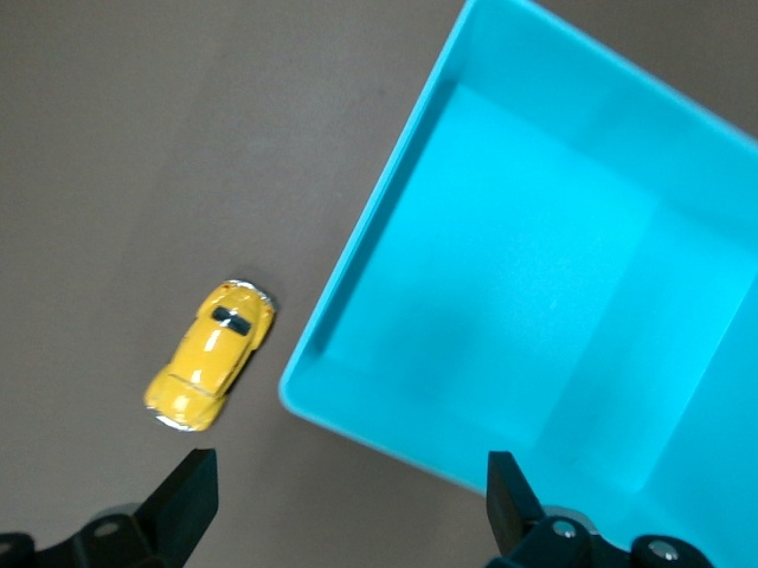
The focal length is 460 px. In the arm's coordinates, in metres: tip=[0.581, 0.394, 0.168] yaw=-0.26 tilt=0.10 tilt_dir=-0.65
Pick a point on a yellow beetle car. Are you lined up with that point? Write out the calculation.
Yellow beetle car: at (185, 397)
Where the gripper would land: (347, 346)
Error right in the image ≈ -0.106 m
Error up in the image ≈ -0.022 m
Image right, in the arm's axes = (cos(yaw), sin(yaw)) = (cos(-0.26), sin(-0.26)) = (0.966, -0.257)
Image up, in the arm's axes = (-sin(yaw), cos(yaw)) = (0.257, 0.966)
Move = error right × image right + error up × image up = -0.106 × (0.966, -0.257) + (-0.022) × (0.257, 0.966) = (-0.108, 0.006) m
Target = tip + move = (0.581, 0.394) + (-0.108, 0.006) = (0.473, 0.400) m
Length of the move = √((-0.108)² + 0.006²) = 0.108 m
Lined up (within 0.02 m)? 0.108 ≥ 0.02, so no
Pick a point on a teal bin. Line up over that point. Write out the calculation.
Teal bin: at (540, 296)
Where the gripper would land: (347, 346)
Error right in the image ≈ 0.146 m
Error up in the image ≈ 0.032 m
Image right, in the arm's axes = (cos(yaw), sin(yaw)) = (cos(-0.26), sin(-0.26)) = (0.966, -0.257)
Image up, in the arm's axes = (-sin(yaw), cos(yaw)) = (0.257, 0.966)
Move = error right × image right + error up × image up = 0.146 × (0.966, -0.257) + 0.032 × (0.257, 0.966) = (0.149, -0.007) m
Target = tip + move = (0.581, 0.394) + (0.149, -0.007) = (0.730, 0.387) m
Length of the move = √(0.149² + (-0.007)²) = 0.149 m
Lined up to begin with (within 0.02 m)? 0.149 ≥ 0.02, so no
